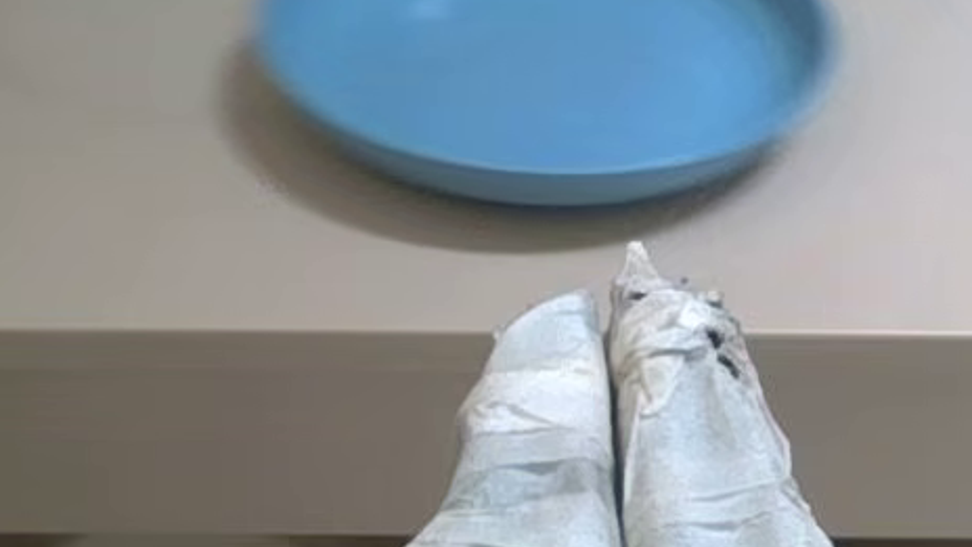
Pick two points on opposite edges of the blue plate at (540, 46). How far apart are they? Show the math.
Real span ≈ 18.9 cm
Edge pixels: (260, 46), (834, 46)
Span in the image = 834 − 260 = 574 px
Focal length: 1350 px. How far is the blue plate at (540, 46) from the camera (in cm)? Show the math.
Depth = focal length × real span ÷ span in the image = 1350 × 18.9 ÷ 574 = 44.5 cm
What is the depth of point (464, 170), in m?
0.393
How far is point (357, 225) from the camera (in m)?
0.405
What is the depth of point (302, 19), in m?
0.461
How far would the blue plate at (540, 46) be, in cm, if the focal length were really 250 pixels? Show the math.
Depth = focal length × real span ÷ span in the image = 250 × 18.9 ÷ 574 = 8.2 cm
